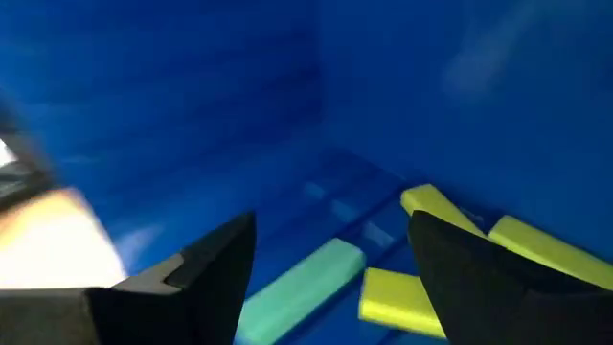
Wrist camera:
- Tell me how far into the scene the point at (421, 258) sits, measured from the camera. I need it in centimetres. Format: JSON
- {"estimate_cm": 9.6}
- Depth to the point at (488, 293), please. I need it in centimetres. Format: JSON
- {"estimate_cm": 6.7}
- Does the gap between the lens and the point at (455, 255) exceed 4 centimeters? Format: JSON
- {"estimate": true}
